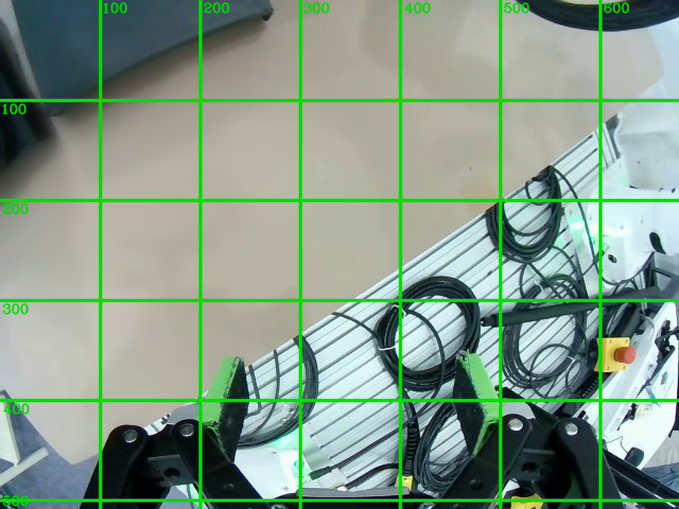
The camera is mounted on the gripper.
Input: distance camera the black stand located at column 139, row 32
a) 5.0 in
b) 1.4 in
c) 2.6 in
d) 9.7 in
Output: d
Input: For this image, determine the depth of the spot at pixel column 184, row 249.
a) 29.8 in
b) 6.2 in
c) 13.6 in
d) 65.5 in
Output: c
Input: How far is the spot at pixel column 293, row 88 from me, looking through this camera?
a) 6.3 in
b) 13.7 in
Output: b
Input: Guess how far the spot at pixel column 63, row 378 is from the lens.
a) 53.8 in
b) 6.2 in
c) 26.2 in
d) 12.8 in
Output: d
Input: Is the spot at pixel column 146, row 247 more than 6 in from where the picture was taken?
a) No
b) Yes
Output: b
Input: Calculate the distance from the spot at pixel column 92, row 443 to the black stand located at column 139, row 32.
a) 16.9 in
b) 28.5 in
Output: a
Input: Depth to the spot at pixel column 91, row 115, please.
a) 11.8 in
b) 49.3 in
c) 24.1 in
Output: a
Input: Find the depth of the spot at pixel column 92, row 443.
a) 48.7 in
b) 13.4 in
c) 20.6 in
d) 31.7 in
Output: b
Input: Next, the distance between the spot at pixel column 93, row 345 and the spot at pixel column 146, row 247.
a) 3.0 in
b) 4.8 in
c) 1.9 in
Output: b
